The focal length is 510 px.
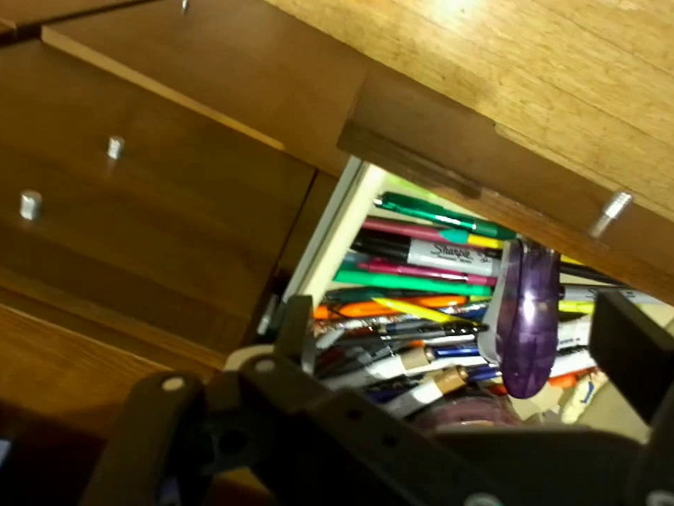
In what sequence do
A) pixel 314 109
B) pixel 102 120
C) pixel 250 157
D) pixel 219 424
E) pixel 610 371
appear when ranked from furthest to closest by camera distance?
pixel 314 109 > pixel 250 157 > pixel 102 120 > pixel 610 371 > pixel 219 424

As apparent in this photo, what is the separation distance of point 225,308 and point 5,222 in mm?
159

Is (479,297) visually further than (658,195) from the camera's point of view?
No

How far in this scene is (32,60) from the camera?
21.96 inches

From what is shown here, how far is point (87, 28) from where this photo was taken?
2.163ft

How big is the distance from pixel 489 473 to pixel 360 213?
0.234 metres

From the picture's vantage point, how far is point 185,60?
0.718 m

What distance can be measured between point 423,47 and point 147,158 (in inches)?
36.72

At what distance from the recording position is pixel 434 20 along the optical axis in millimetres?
1206

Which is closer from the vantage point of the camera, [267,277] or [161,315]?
[161,315]

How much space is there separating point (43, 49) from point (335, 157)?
1.155ft

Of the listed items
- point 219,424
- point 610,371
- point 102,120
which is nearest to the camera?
point 219,424

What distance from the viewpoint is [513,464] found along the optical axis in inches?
3.41

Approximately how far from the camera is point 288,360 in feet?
0.397

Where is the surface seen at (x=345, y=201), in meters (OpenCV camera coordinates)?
(0.005, -0.033, 0.328)

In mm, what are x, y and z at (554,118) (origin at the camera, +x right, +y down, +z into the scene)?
(553, -341, 1290)

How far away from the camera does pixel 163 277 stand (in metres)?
0.380

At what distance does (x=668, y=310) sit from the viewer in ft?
1.316

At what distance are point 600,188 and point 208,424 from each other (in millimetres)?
334

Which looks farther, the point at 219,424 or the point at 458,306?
the point at 458,306

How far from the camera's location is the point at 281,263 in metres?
0.452

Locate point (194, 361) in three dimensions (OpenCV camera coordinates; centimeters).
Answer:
(-9.5, 7.3, 34.7)

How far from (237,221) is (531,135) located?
1.071m
